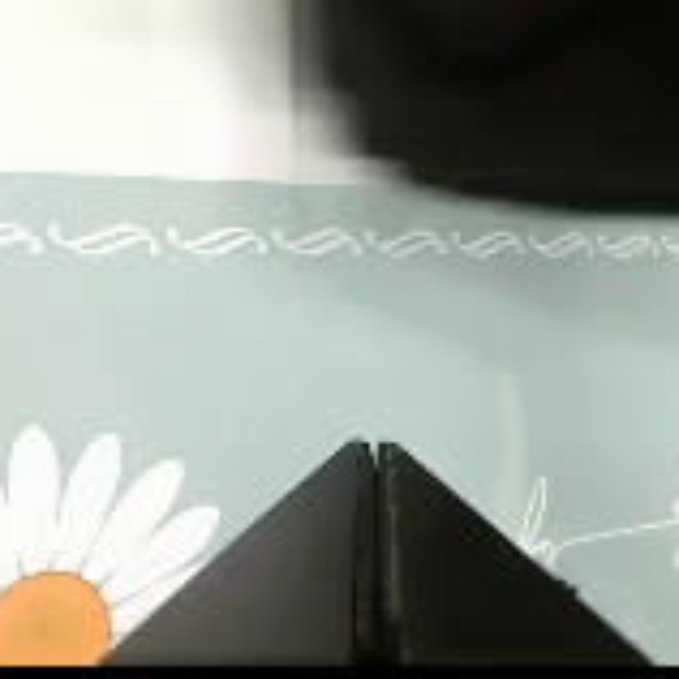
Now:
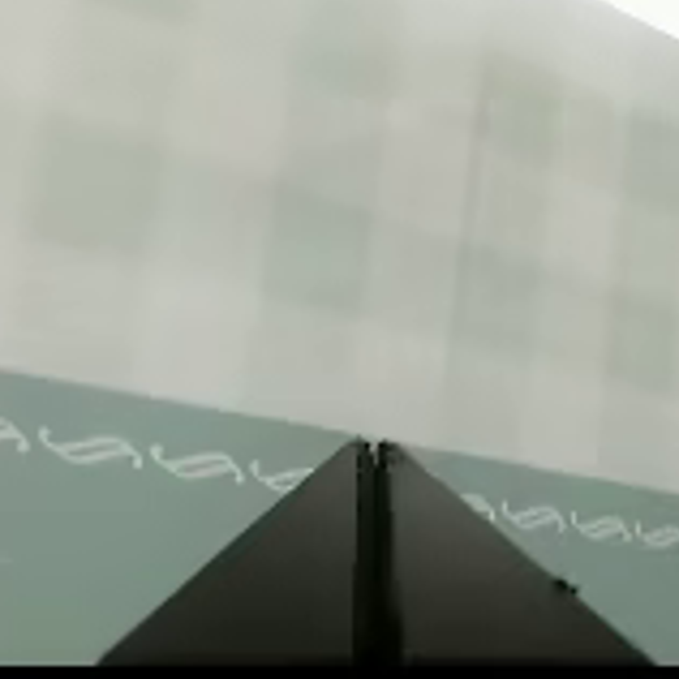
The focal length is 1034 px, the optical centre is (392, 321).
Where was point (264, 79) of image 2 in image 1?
out of view
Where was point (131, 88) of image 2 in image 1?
out of view
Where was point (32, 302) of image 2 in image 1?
out of view
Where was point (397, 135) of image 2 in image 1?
out of view
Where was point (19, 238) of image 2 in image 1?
out of view
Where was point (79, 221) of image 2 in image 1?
out of view
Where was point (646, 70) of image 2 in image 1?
out of view
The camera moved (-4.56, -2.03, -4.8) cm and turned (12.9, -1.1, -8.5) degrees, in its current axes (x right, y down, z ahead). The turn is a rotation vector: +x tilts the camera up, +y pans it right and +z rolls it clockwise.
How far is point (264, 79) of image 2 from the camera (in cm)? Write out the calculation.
In image 1: out of view, so can't triangulate
Depth ≈ 35.9 cm
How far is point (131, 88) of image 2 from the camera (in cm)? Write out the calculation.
In image 1: out of view, so can't triangulate
Depth ≈ 33.4 cm
